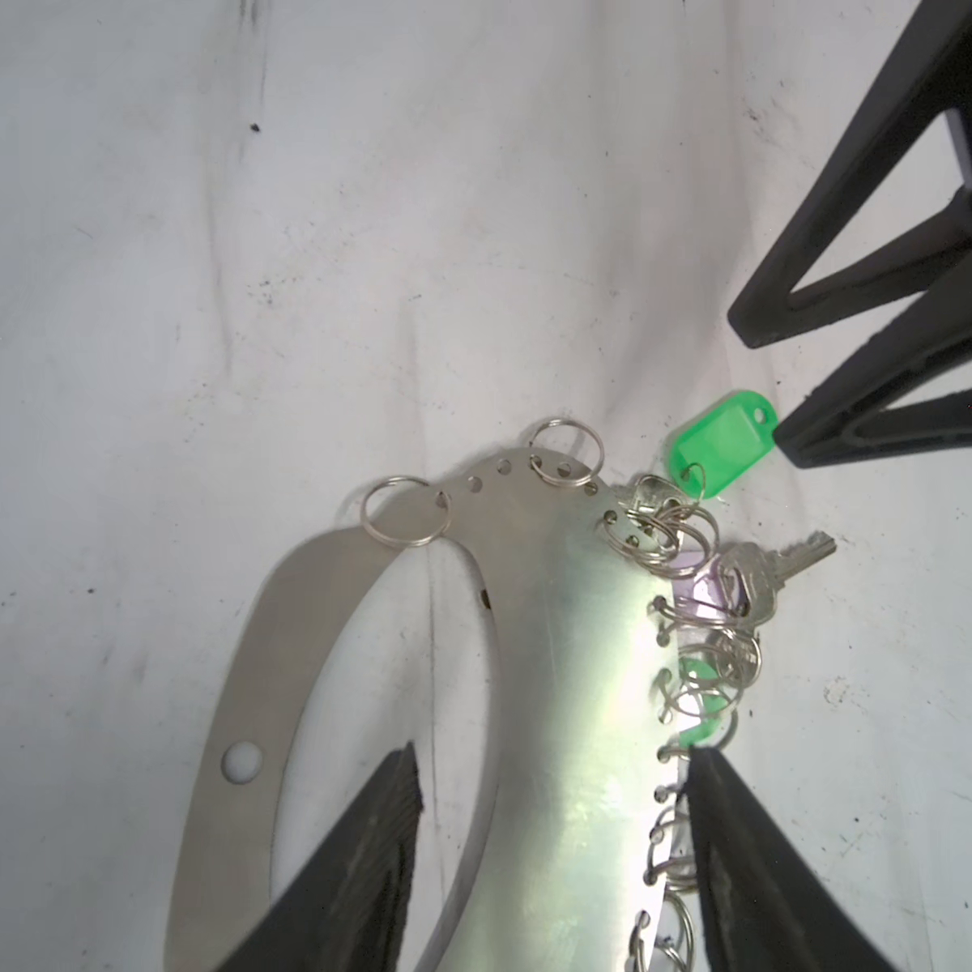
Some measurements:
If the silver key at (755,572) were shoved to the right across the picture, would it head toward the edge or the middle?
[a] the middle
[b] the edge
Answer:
[b]
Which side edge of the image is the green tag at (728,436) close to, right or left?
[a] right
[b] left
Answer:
[a]
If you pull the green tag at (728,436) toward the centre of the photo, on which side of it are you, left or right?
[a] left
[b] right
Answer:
[a]
